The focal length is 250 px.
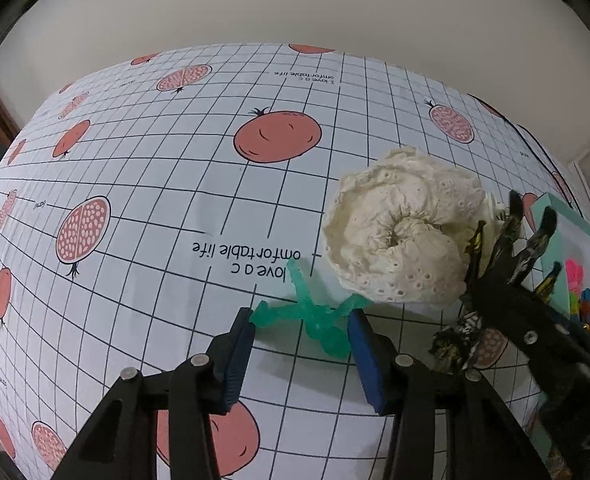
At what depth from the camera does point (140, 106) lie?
0.692 ft

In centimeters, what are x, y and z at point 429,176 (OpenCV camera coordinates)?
(7.1, -3.5, 11.2)

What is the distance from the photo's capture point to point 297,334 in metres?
0.126

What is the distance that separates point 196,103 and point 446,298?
0.261m

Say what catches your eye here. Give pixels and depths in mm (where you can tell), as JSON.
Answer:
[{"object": "cream lace scrunchie", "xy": [395, 233]}, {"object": "pomegranate-print tablecloth", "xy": [180, 157], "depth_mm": 175}, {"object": "translucent green hair clip", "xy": [308, 320], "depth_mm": 123}]

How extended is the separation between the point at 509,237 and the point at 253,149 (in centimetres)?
18.1

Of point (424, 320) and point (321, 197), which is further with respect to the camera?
point (321, 197)

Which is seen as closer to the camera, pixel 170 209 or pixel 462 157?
pixel 170 209

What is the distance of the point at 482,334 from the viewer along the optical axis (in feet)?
0.296

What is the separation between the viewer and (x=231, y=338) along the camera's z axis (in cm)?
8.8

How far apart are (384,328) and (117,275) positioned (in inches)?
6.91

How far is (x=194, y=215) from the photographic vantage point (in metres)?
0.153

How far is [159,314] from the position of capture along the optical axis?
0.413ft

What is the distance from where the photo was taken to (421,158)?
4.52 inches

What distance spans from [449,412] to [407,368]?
0.024 m

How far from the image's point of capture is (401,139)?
193 millimetres

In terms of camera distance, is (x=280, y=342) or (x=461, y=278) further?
(x=280, y=342)

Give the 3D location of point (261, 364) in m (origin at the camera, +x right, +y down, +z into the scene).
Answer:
(-0.018, 0.066, 0.118)
